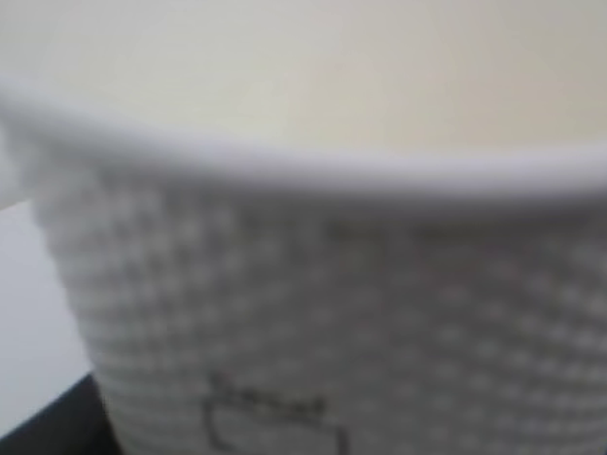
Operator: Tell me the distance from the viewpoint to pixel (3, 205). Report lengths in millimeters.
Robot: 407 millimeters
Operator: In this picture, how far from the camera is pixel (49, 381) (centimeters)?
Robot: 28.5 centimeters
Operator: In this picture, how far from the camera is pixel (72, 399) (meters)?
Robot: 0.085 meters
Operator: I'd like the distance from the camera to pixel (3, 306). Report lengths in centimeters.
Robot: 32.4 centimeters
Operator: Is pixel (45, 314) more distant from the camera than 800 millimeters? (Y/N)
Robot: N
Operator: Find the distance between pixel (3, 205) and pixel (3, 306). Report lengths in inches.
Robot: 4.1 inches
